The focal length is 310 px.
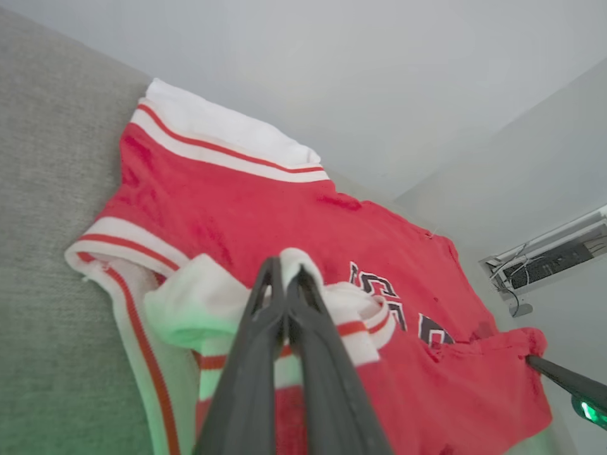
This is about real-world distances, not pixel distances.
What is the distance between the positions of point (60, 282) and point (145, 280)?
31mm

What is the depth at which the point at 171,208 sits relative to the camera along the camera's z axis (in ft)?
0.52

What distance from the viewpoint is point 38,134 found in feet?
0.48

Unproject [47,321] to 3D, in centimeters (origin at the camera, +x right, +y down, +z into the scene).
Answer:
(-9.4, 3.5, 10.7)

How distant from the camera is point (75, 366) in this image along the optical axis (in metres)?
0.11

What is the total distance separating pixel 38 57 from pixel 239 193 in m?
0.15

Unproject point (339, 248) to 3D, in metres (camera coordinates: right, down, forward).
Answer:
(0.028, 0.016, 0.250)

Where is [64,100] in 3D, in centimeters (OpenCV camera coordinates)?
(-14.1, -7.5, 16.9)

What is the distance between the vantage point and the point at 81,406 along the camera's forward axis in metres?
0.10

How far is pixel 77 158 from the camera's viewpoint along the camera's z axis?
0.15m

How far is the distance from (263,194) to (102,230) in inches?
4.27

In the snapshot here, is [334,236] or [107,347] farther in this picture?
[334,236]

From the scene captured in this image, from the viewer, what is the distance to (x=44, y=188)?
0.13 m

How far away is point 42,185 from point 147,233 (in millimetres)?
53

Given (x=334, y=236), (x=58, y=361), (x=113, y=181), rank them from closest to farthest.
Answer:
(x=58, y=361) → (x=113, y=181) → (x=334, y=236)

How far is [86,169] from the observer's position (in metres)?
0.15

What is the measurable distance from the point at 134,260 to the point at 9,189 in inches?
2.44

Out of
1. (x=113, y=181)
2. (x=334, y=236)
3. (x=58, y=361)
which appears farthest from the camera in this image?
(x=334, y=236)

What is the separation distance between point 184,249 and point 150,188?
39 millimetres

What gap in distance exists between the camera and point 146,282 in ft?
0.43

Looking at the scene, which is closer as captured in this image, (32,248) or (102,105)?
(32,248)

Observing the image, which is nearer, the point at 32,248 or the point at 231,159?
the point at 32,248

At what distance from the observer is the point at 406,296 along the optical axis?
0.29 m
